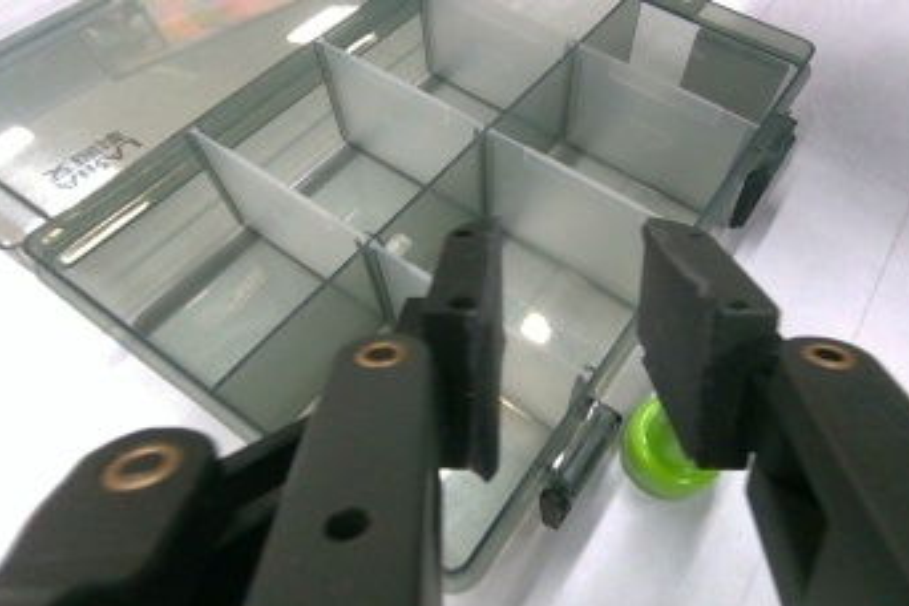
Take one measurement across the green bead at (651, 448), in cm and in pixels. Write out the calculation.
True size ≈ 2.2 cm
Endpoints: (631, 424), (690, 493)
Size in pixels = √((690 - 631)² + (493 - 424)²) = 91 px
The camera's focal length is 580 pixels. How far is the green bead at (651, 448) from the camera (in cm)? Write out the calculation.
Depth = focal length · true size / size in pixels = 580 · 2.2 / 91 = 14.0 cm
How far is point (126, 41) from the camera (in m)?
0.23
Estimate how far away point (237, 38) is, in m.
0.24
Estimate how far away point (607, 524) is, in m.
0.15
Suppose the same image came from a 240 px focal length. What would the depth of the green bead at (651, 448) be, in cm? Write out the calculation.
Depth = focal length · true size / size in pixels = 240 · 2.2 / 91 = 5.8 cm
